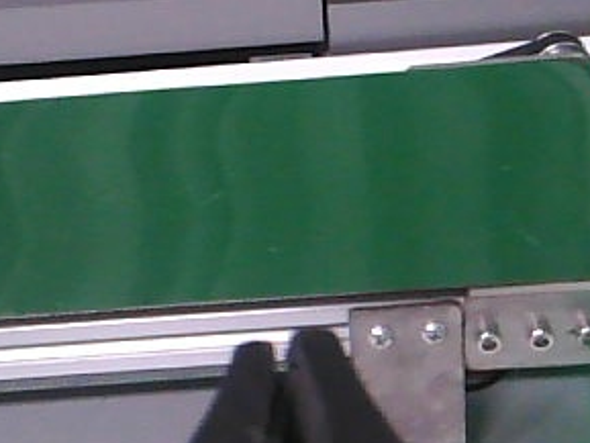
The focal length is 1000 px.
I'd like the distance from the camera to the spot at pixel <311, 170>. 14.1 in
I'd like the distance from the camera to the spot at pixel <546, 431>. 13.6 in
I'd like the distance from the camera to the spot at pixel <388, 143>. 14.6 in
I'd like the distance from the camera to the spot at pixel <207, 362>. 12.1 in
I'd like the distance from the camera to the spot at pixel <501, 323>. 11.7 in
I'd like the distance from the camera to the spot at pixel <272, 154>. 14.6 in
